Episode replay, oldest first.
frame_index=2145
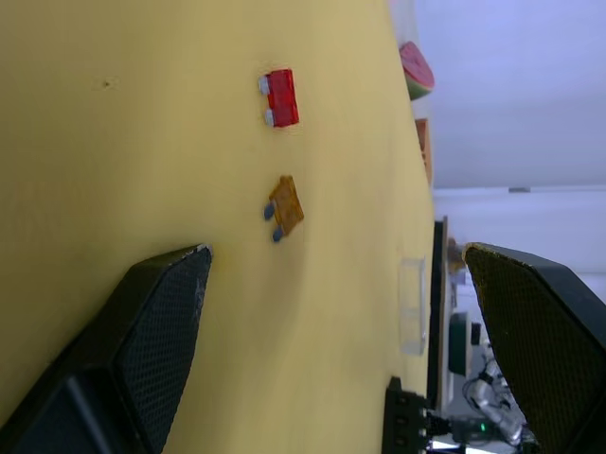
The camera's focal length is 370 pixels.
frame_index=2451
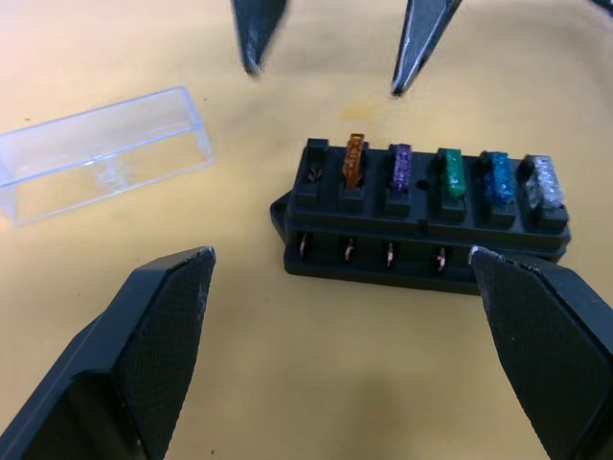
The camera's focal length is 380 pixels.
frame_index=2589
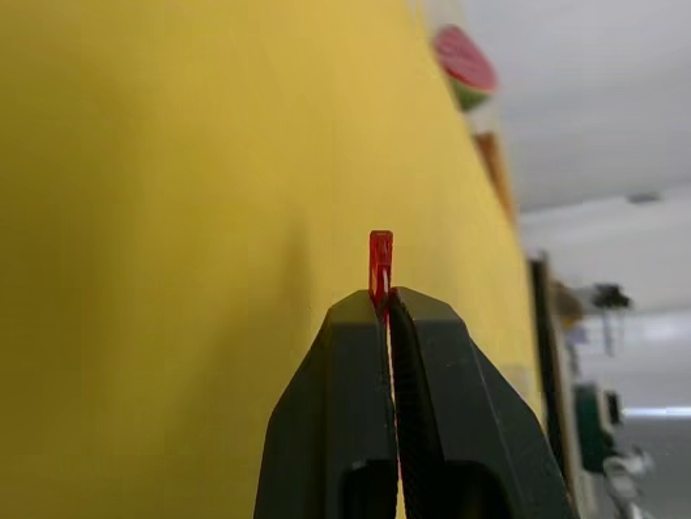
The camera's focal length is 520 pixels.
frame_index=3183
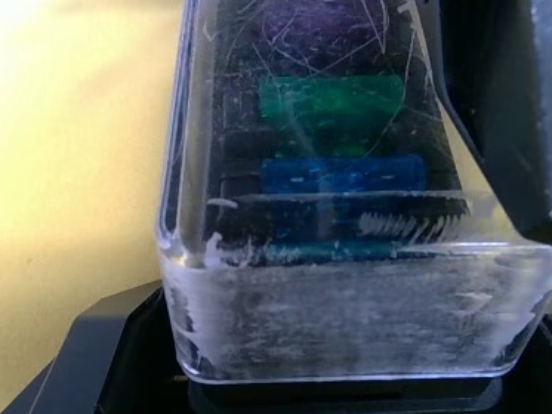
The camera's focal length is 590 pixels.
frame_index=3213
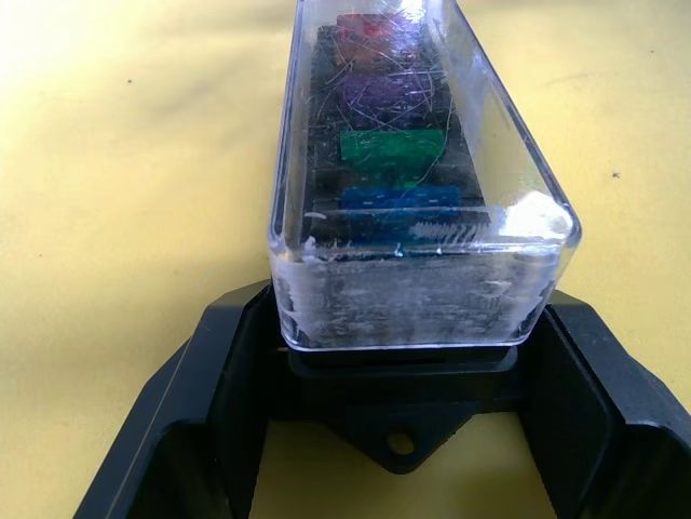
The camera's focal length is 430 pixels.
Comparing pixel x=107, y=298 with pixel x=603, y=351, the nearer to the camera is pixel x=603, y=351.
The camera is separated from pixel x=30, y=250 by 12.1 centimetres.
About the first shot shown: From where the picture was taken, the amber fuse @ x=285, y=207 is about 13.5 centimetres away.
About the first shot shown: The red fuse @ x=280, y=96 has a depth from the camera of 12.2 centimetres.
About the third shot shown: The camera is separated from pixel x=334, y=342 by 7.3 centimetres.
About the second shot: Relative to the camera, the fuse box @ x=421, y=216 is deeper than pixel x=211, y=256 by 3.0 centimetres.
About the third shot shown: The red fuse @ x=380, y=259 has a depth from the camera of 10.2 centimetres.
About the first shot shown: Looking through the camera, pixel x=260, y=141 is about 12.2 centimetres away.
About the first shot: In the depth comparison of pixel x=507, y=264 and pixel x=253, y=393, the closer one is pixel x=507, y=264.
